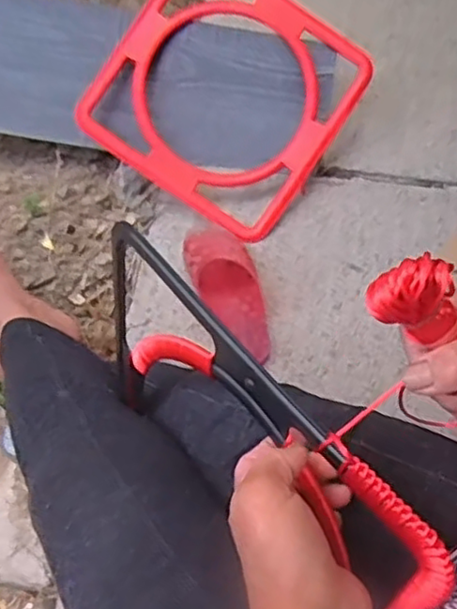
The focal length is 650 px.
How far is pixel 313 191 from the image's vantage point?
1051mm

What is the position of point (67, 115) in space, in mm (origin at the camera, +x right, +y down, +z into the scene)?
(-240, -278, 1079)

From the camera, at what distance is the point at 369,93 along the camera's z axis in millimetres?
1113

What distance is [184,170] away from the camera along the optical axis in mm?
1006

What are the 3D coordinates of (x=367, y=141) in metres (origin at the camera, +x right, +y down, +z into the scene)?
(0.224, -0.255, 1.083)

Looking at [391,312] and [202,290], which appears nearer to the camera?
[391,312]

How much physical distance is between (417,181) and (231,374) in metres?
0.728

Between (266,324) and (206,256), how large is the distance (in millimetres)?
124

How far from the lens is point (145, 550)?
1.395ft

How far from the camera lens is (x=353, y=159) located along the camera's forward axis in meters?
1.074

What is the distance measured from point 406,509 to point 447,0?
1.126 meters

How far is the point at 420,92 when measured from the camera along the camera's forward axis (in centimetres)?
111.8

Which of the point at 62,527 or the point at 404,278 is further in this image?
the point at 62,527

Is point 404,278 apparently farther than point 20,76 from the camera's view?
No

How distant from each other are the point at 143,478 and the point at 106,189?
2.353 ft

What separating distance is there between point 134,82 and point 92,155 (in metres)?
0.140

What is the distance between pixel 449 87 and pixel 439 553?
96.6cm

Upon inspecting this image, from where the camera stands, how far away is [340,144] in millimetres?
1092

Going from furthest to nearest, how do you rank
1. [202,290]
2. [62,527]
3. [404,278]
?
[202,290]
[62,527]
[404,278]

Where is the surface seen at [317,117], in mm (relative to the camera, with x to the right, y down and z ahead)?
(136, -272, 1025)

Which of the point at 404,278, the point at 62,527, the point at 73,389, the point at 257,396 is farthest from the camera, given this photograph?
the point at 73,389

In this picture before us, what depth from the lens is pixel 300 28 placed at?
3.377 ft

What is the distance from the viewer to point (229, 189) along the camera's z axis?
1.013m
